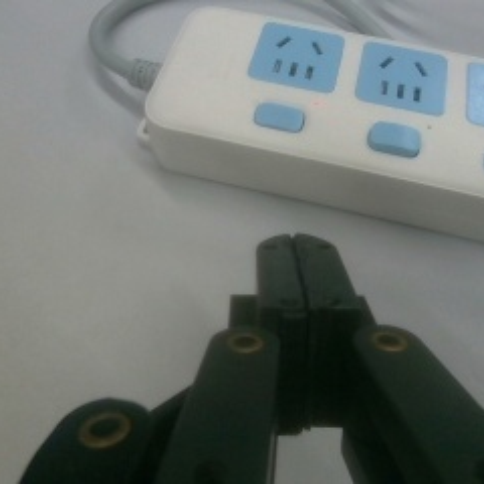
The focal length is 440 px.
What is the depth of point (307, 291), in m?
0.085
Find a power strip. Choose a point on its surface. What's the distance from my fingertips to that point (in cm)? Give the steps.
Where the fingertips would meet: at (288, 267), depth ≈ 11.2 cm
Power strip: at (436, 140), depth ≈ 15.9 cm
Forward = object depth - fingertip depth = 15.9 - 11.2 = 4.7 cm
Right of the fingertips ≈ 5.8 cm
Down from the fingertips ≈ -4.3 cm
Straight-line distance = √(forward² + right² + down²) = √(4.7² + 5.8² + (-4.3)²) = 8.6 cm
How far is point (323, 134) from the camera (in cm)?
15.8
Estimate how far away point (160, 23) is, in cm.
22.5
